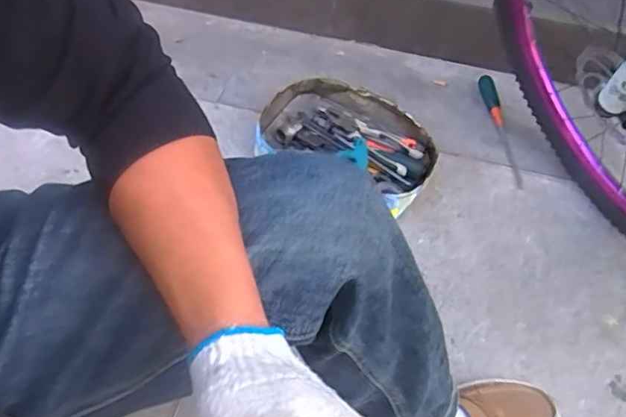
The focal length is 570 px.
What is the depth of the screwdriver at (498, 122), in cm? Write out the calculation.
Edge pixels: (482, 75), (518, 188)
True size across the view ~ 23.2 cm
Size in pixels = sqrt((518 - 482)**2 + (188 - 75)**2) = 119 px
Depth = focal length * true size / size in pixels = 570 * 23.2 / 119 = 111.1 cm
